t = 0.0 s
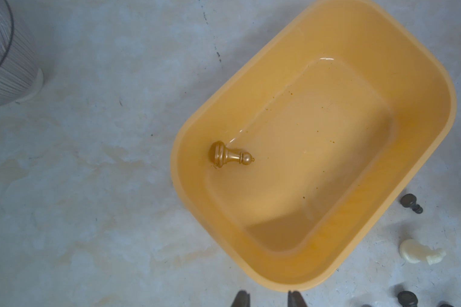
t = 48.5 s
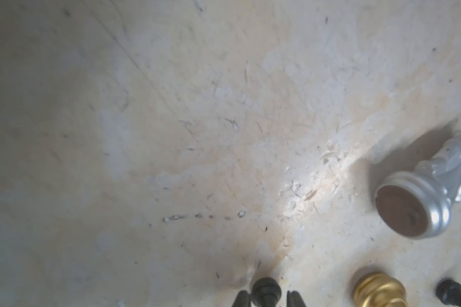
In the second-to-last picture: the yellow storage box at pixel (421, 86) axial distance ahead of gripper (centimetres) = 15.3
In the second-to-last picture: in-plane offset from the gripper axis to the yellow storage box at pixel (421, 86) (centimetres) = 15.7 right, then 7.5 up
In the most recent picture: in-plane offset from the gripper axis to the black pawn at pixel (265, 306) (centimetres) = 0.2 right, then 0.2 down
